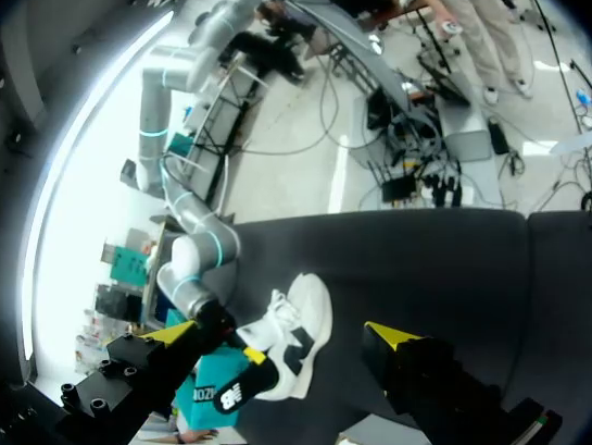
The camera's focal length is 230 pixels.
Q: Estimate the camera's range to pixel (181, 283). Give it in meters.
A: 0.500m.
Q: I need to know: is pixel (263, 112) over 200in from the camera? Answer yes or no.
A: No.
